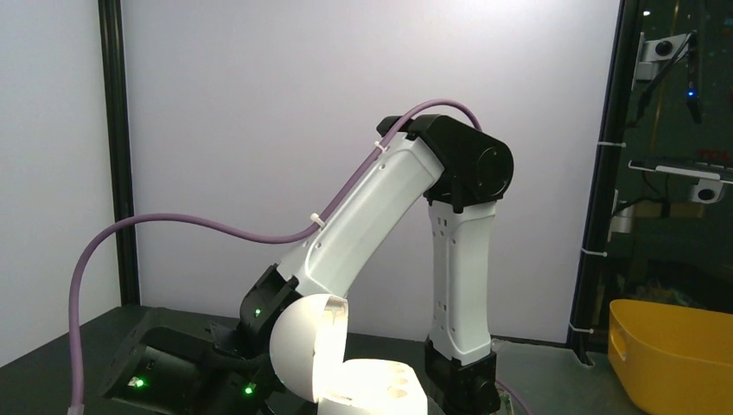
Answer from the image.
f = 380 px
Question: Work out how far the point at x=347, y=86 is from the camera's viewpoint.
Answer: 0.743 m.

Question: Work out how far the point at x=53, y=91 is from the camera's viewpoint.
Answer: 0.682 m.

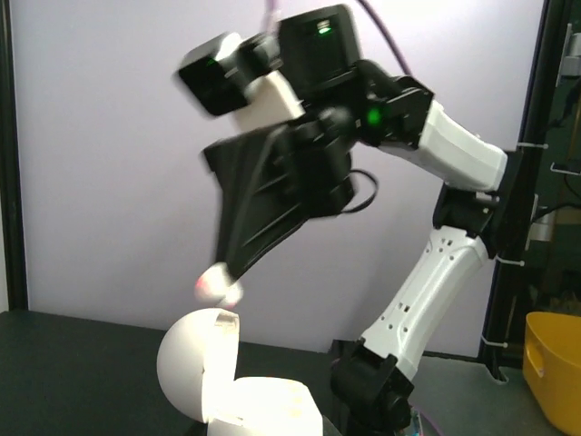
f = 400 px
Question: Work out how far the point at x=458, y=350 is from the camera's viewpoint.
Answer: 0.793 m.

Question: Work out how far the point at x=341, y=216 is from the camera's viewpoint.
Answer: 0.776 m.

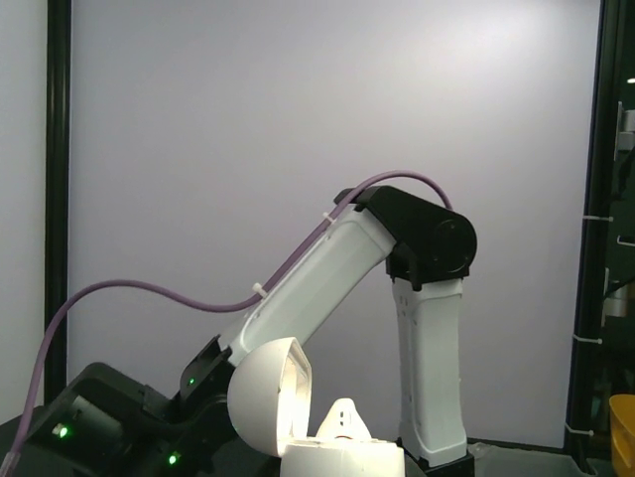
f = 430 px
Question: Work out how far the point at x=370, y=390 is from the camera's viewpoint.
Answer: 0.803 m.

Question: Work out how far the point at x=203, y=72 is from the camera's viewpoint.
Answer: 0.830 m.

